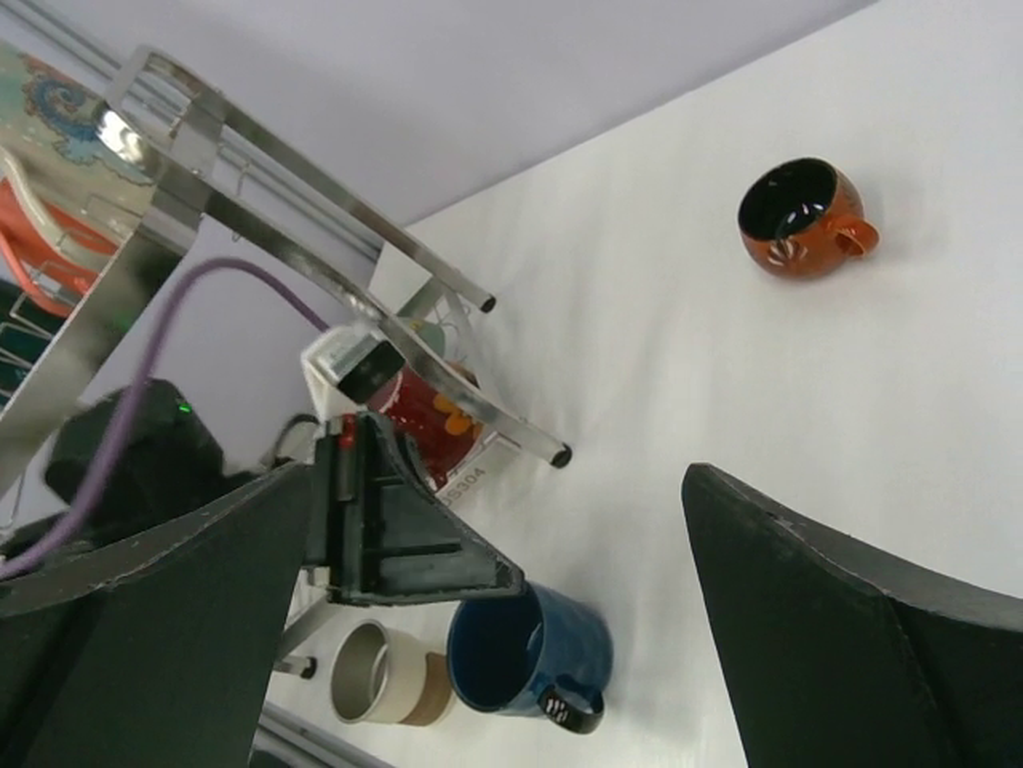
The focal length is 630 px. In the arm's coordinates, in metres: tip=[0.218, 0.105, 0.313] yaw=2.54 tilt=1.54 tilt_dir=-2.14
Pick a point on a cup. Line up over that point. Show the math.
Cup: pixel (804, 200)
Going straight down, the gripper lands at: (878, 687)
Gap right in the image ≈ 0.068 m (as if seen from straight overhead; perspective puts the point's pixel left of the landing spot)
Gap up in the image ≈ 0.328 m
Image right, in the arm's axes = (cos(yaw), sin(yaw)) = (cos(2.54), sin(2.54)) = (-0.824, 0.566)
Image up, in the arm's axes = (-sin(yaw), cos(yaw)) = (-0.566, -0.824)
Move = gap right * image right + gap up * image up = 0.068 * (-0.824, 0.566) + 0.328 * (-0.566, -0.824) = (-0.242, -0.232) m
Target = tip + move = (0.218, 0.105) + (-0.242, -0.232) = (-0.024, -0.127) m
Length of the move = sqrt((-0.242)^2 + (-0.232)^2) = 0.335 m
Lined up to begin with (within 0.02 m)? 0.335 >= 0.02, so no
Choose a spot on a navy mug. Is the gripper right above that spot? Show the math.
Navy mug: pixel (552, 636)
Going straight down, the gripper lands at: (878, 687)
Gap right in the image ≈ -0.161 m
Gap up in the image ≈ 0.041 m
Image right, in the arm's axes = (cos(yaw), sin(yaw)) = (cos(2.54), sin(2.54)) = (-0.824, 0.566)
Image up, in the arm's axes = (-sin(yaw), cos(yaw)) = (-0.566, -0.824)
Move = gap right * image right + gap up * image up = -0.161 * (-0.824, 0.566) + 0.041 * (-0.566, -0.824) = (0.109, -0.125) m
Target = tip + move = (0.218, 0.105) + (0.109, -0.125) = (0.327, -0.020) m
Length of the move = sqrt(0.109^2 + (-0.125)^2) = 0.166 m
Lined up (within 0.02 m)? 0.166 >= 0.02, so no
